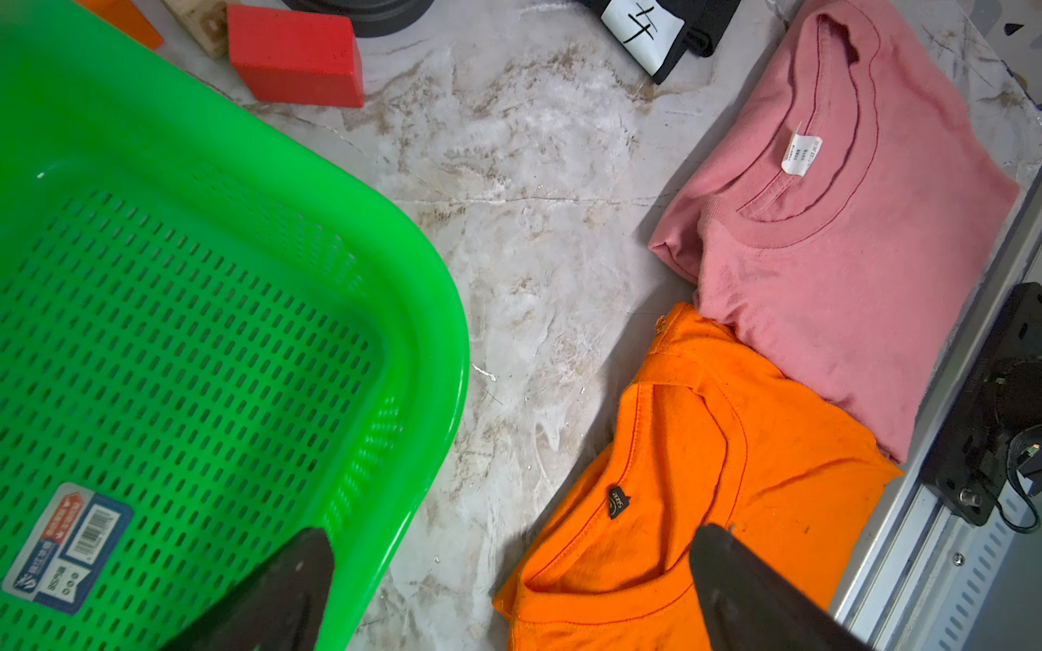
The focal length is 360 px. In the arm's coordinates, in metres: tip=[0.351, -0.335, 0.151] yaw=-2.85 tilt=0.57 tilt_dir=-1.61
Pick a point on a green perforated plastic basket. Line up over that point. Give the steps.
Green perforated plastic basket: pixel (427, 293)
Where the gripper would land: (470, 437)
Offset right in the image ~ -0.025 m
Offset up in the image ~ 0.067 m
Image right, in the arm's axes = (cos(yaw), sin(yaw)) = (cos(-2.85), sin(-2.85)) = (-0.958, -0.287)
Image up, in the arm's axes = (-sin(yaw), cos(yaw)) = (0.287, -0.958)
Move = offset right * image right + offset up * image up = -0.025 * (-0.958, -0.287) + 0.067 * (0.287, -0.958) = (0.043, -0.057) m
Target = tip + move = (0.351, -0.335) + (0.043, -0.057) = (0.394, -0.392) m
Distance to move = sqrt(0.043**2 + (-0.057)**2) = 0.071 m
Lined up before moving (within 0.02 m)? 0.071 >= 0.02, so no
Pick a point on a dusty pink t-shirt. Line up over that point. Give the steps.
Dusty pink t-shirt: pixel (845, 282)
Where the gripper would land: (470, 437)
Offset right in the image ~ 0.266 m
Offset up in the image ~ 0.098 m
Image right, in the arm's axes = (cos(yaw), sin(yaw)) = (cos(-2.85), sin(-2.85)) = (-0.958, -0.287)
Image up, in the arm's axes = (-sin(yaw), cos(yaw)) = (0.287, -0.958)
Move = offset right * image right + offset up * image up = 0.266 * (-0.958, -0.287) + 0.098 * (0.287, -0.958) = (-0.227, -0.170) m
Target = tip + move = (0.351, -0.335) + (-0.227, -0.170) = (0.124, -0.505) m
Distance to move = sqrt((-0.227)**2 + (-0.170)**2) = 0.284 m
Lined up before moving (within 0.02 m)? 0.284 >= 0.02, so no
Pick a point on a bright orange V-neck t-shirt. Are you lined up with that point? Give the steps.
Bright orange V-neck t-shirt: pixel (732, 451)
Where the gripper would land: (470, 437)
Offset right in the image ~ 0.170 m
Offset up in the image ~ -0.010 m
Image right, in the arm's axes = (cos(yaw), sin(yaw)) = (cos(-2.85), sin(-2.85)) = (-0.958, -0.287)
Image up, in the arm's axes = (-sin(yaw), cos(yaw)) = (0.287, -0.958)
Move = offset right * image right + offset up * image up = 0.170 * (-0.958, -0.287) + (-0.010) * (0.287, -0.958) = (-0.166, -0.039) m
Target = tip + move = (0.351, -0.335) + (-0.166, -0.039) = (0.185, -0.374) m
Distance to move = sqrt((-0.166)**2 + (-0.039)**2) = 0.171 m
Lined up (within 0.02 m)? 0.171 >= 0.02, so no
